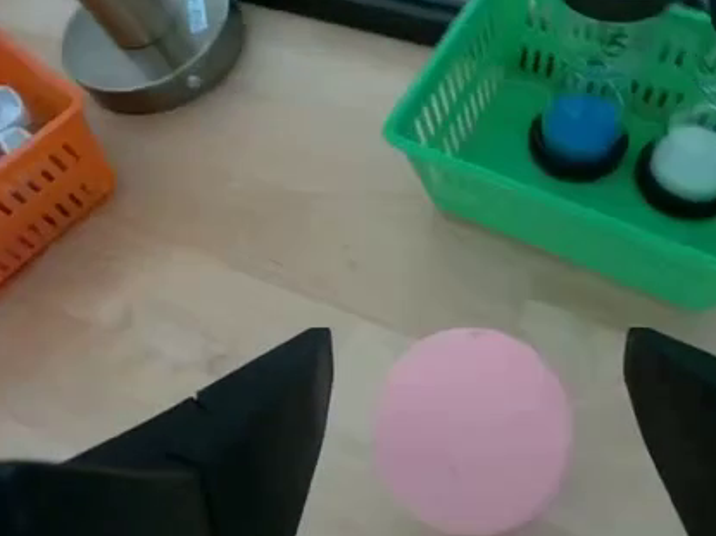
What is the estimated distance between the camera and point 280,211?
0.936 ft

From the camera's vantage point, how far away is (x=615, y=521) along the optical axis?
0.623 feet

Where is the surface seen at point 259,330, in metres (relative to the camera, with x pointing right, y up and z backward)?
(-0.043, -0.028, -0.258)

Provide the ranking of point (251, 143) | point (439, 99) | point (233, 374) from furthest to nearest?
point (251, 143)
point (439, 99)
point (233, 374)

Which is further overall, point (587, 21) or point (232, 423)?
point (587, 21)

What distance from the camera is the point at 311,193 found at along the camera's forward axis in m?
0.287

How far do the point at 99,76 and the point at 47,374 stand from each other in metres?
0.164

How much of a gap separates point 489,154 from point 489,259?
0.188ft

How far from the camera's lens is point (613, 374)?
213mm

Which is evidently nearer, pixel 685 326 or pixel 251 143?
pixel 685 326

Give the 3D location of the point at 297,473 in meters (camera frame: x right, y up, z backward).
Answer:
(-0.009, -0.032, -0.090)

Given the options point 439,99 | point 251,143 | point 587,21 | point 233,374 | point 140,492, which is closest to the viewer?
point 140,492

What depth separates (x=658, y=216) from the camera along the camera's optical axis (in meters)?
0.240

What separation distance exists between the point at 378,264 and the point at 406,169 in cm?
5.5

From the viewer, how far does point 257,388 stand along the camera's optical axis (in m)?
0.080

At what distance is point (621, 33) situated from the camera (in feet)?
0.590

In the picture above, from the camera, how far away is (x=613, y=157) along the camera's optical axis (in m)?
0.248

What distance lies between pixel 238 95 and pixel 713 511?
31.0cm

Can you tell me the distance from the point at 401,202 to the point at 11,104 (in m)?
0.197

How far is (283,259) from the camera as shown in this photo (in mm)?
272

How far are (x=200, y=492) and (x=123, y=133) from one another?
312 millimetres

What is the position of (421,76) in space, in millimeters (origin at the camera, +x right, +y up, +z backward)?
(27, 80, -232)

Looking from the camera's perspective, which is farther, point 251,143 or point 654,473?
point 251,143
